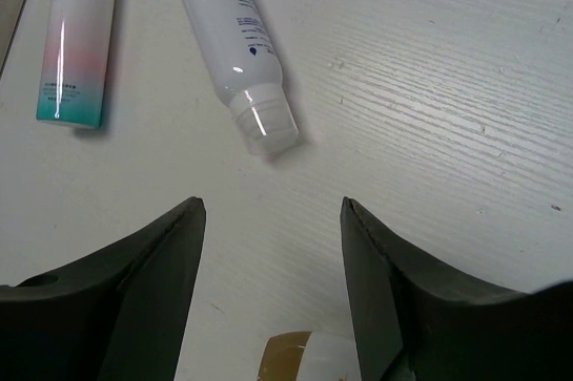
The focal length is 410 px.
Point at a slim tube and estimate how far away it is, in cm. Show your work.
Location: (231, 21)
Opposite edges: (199, 48), (263, 23)
Apparent span = √((263 − 199)² + (48 − 23)²) = 69 px
Actual span ≈ 4.2 cm
Distance = focal length × actual span / apparent span = 410 × 4.2 / 69 = 25.0 cm
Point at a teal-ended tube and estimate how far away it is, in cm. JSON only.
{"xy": [77, 25], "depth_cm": 30.6}
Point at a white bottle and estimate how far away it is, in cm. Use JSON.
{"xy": [305, 376], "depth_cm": 22.0}
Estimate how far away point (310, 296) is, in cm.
24.8
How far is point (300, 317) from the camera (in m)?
0.25
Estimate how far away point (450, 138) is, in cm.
22.3
